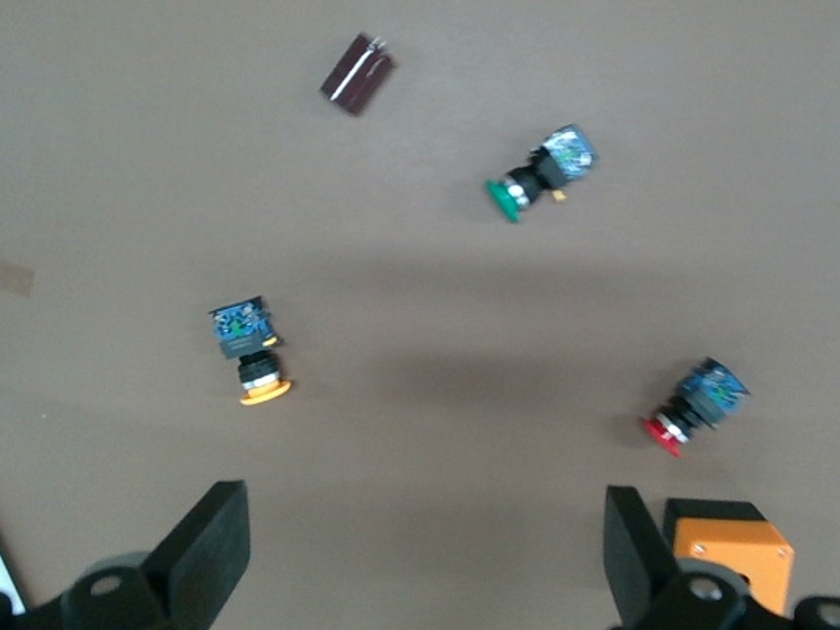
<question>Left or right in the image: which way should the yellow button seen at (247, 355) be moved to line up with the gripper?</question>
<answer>right</answer>
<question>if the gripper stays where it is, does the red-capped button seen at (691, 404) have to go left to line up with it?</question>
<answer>yes</answer>
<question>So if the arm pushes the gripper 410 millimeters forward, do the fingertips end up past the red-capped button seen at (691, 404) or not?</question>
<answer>yes</answer>
